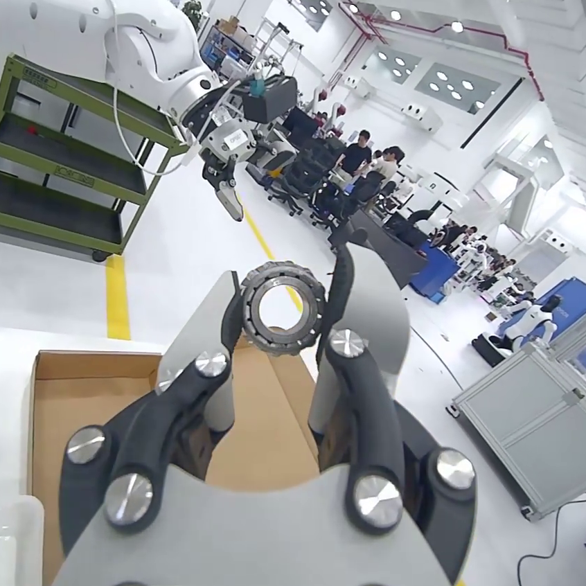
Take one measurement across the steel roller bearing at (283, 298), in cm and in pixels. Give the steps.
Actual size ≈ 3.4 cm
Endpoints: (283, 261), (283, 354)
Size in the image = 354 − 261 = 93 px
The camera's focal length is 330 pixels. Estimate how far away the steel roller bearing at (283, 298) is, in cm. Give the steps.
Distance = focal length × actual size ÷ size in the image = 330 × 3.4 ÷ 93 = 12.1 cm
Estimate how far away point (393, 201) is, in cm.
363.2
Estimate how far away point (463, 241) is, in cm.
525.6
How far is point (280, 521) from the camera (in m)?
0.055
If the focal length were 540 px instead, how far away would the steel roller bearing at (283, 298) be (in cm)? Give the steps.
Distance = focal length × actual size ÷ size in the image = 540 × 3.4 ÷ 93 = 19.7 cm
